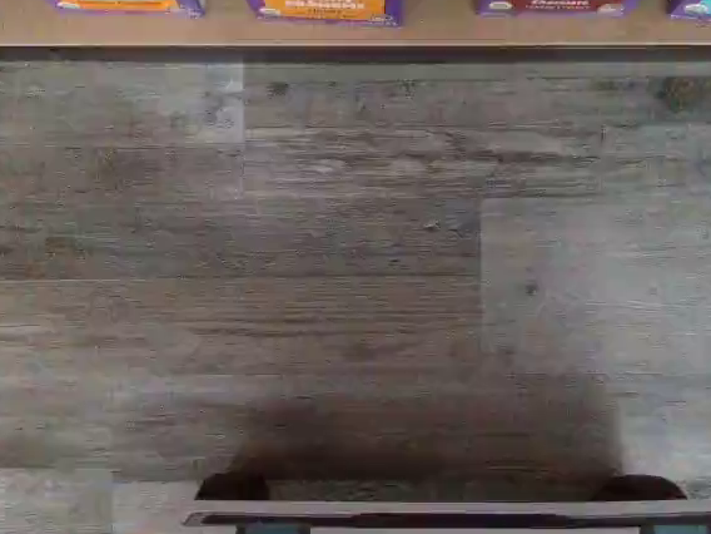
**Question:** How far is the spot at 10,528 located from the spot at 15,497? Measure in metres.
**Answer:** Approx. 0.034 m

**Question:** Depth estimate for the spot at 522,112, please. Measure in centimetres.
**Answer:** Approx. 79.1 cm

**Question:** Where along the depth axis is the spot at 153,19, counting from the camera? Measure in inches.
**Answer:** Approx. 28.7 in

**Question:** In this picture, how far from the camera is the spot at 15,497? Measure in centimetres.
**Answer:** Approx. 79.8 cm

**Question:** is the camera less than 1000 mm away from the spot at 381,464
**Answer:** Yes

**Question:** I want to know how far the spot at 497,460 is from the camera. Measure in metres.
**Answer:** Approx. 0.783 m

